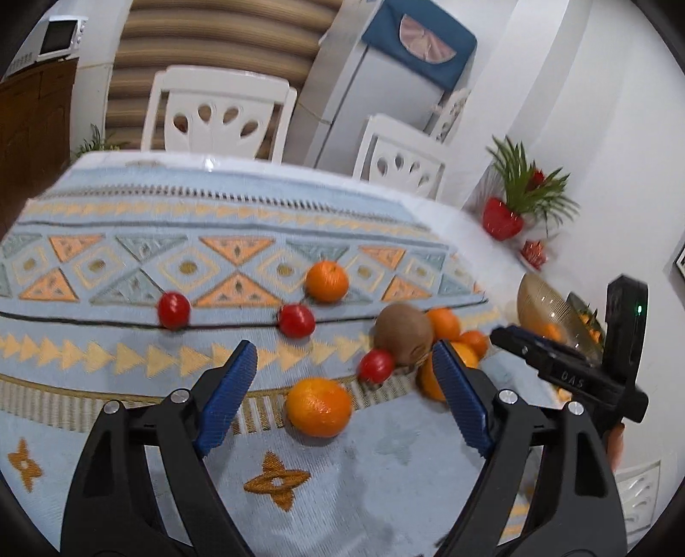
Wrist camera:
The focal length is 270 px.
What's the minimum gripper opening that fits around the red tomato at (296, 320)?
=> Around 0.03 m
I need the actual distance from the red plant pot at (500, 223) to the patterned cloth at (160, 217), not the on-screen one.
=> Around 0.87 m
